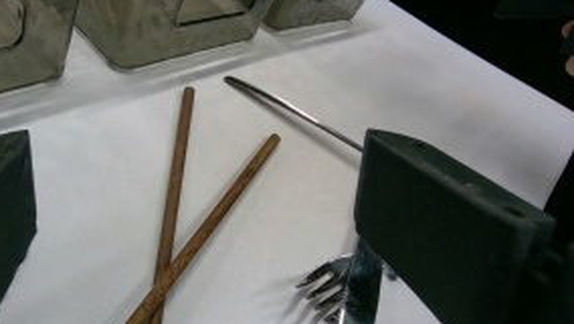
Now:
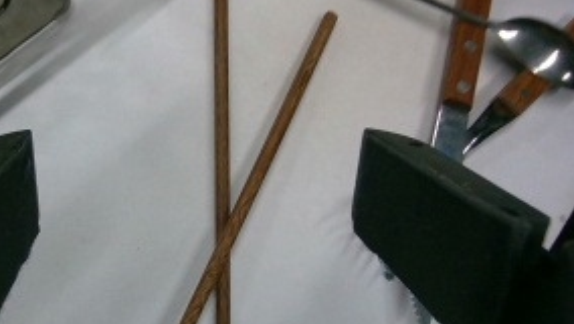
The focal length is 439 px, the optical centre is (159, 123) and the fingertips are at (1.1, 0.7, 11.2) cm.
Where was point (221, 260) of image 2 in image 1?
[157, 297]
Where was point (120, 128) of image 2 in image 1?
[81, 174]
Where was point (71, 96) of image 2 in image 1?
[44, 139]
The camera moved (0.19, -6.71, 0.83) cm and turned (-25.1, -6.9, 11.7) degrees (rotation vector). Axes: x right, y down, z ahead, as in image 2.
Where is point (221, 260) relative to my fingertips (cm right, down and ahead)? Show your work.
Same point in image 1: (157, 297)
Lens distortion: small
Without the rotation = (157, 297) rotated by (25.1, 6.9, -11.7) degrees = (223, 90)
Parallax in y = 90 - 260 = -170 px
Pixels from centre = 90 - 123 = -33 px
Depth = (focal length * move down - pixels from centre * move ahead) / parallax = (439 * (-6.71) - (-33) * 0.83) / (-170) = (-2945.69 - (-27.39)) / (-170) = -2918.3 / (-170) = 17.2 cm
Right of the camera = (x - centre x) * depth / focal length = (221 - 159) * 17.2 / 439 = 2.4 cm
Down from the camera = (y - centre y) * depth / focal length = (260 - 123) * 17.2 / 439 = 5.4 cm
Offset = (right, down, depth) - fingertips = (2.4, 5.4, 17.2) - (1.1, 0.7, 11.2) = (1.3, 4.7, 6.0) cm
Is that point where the fingertips would close? no
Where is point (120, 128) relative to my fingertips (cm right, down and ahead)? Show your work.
Same point in image 1: (81, 174)
Lens distortion: small
Without the rotation = (81, 174) rotated by (25.1, 6.9, -11.7) degrees = (125, -12)
Parallax in y = -12 - 128 = -140 px
Pixels from centre = -12 - 123 = -135 px
Depth = (focal length * move down - pixels from centre * move ahead) / parallax = (439 * (-6.71) - (-135) * 0.83) / (-140) = (-2945.69 - (-112.05)) / (-140) = -2833.64 / (-140) = 20.2 cm
Right of the camera = (x - centre x) * depth / focal length = (120 - 159) * 20.2 / 439 = -1.8 cm
Down from the camera = (y - centre y) * depth / focal length = (128 - 123) * 20.2 / 439 = 0.2 cm
Offset = (right, down, depth) - fingertips = (-1.8, 0.2, 20.2) - (1.1, 0.7, 11.2) = (-2.9, -0.5, 9.0) cm
Is that point where the fingertips would close? no
